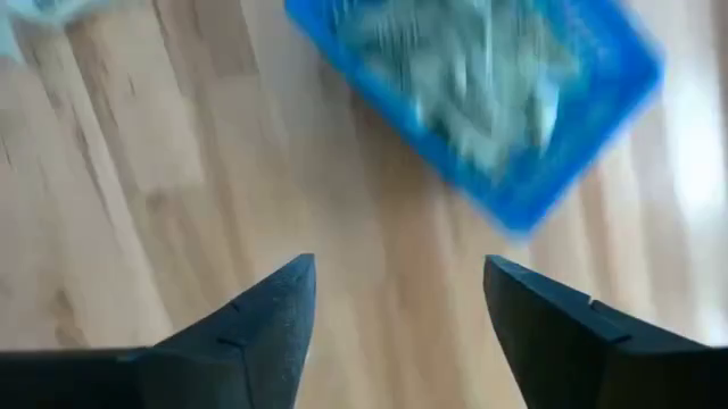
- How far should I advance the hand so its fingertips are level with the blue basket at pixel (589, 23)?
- 9.7 cm
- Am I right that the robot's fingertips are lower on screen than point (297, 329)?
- No
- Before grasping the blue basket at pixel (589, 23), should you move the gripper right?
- Yes
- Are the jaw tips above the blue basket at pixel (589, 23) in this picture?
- No
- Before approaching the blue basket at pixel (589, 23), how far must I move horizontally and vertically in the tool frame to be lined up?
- 9.4 cm to the right, then 7.6 cm up
